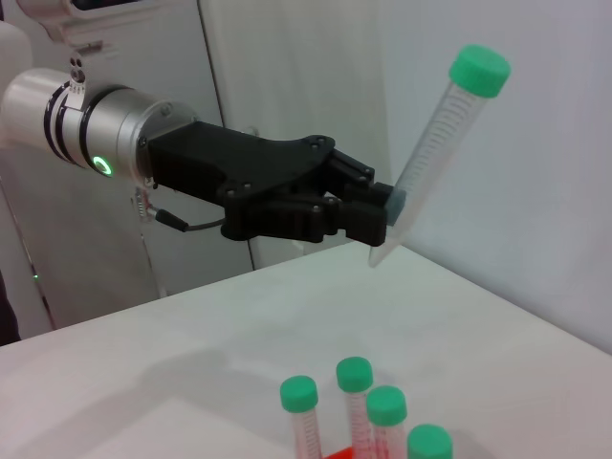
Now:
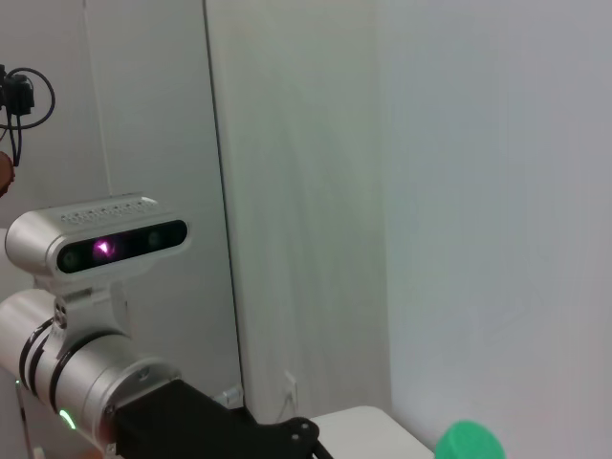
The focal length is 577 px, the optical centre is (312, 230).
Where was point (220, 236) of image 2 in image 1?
[214, 115]
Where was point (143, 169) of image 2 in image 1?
[126, 49]
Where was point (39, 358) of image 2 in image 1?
[60, 123]
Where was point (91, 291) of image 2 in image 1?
[101, 45]
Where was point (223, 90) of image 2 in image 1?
out of view
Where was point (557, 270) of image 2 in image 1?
[557, 57]
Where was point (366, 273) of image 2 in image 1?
[365, 126]
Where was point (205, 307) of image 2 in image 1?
hidden
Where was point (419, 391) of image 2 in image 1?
[422, 215]
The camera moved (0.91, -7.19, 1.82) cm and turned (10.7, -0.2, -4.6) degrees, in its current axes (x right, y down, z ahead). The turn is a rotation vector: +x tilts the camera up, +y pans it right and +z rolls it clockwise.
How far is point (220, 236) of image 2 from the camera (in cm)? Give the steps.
Match in image 1: (214, 115)
Lens distortion: small
Corrected for the turn = (214, 115) rotated by (-10.7, 0.2, 4.6) degrees = (223, 217)
Disparity in y = 217 - 236 = -19 px
Pixels from centre = 217 - 230 = -13 px
Depth = (focal length × move down - pixels from centre × move ahead) / disparity = (577 × (-7.19) - (-13) × 1.82) / (-19) = (-4148.63 - (-23.66)) / (-19) = -4124.97 / (-19) = 217.1 cm
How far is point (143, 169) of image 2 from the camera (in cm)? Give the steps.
Match in image 1: (126, 49)
Lens distortion: small
Corrected for the turn = (126, 49) rotated by (-10.7, 0.2, 4.6) degrees = (146, 149)
Disparity in y = 149 - 169 = -20 px
Pixels from centre = 149 - 230 = -81 px
Depth = (focal length × move down - pixels from centre × move ahead) / disparity = (577 × (-7.19) - (-81) × 1.82) / (-20) = (-4148.63 - (-147.42)) / (-20) = -4001.21 / (-20) = 200.1 cm
